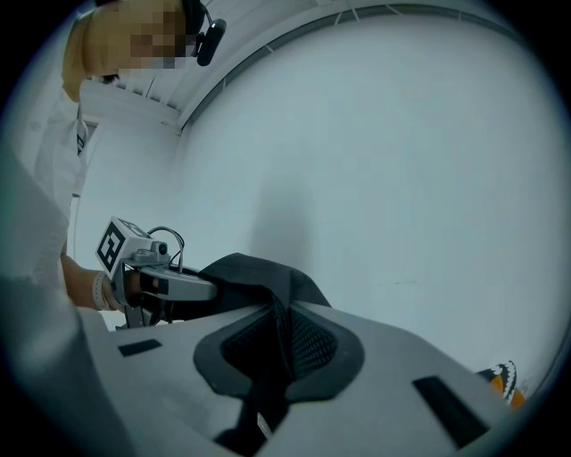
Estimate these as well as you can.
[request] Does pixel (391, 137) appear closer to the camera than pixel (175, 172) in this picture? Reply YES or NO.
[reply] YES
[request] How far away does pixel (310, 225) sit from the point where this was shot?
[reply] 409 mm
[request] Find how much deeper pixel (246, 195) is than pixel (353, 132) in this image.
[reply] 213 mm
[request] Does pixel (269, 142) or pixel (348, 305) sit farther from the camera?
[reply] Pixel (269, 142)
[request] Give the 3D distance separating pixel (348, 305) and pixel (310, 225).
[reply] 260 mm
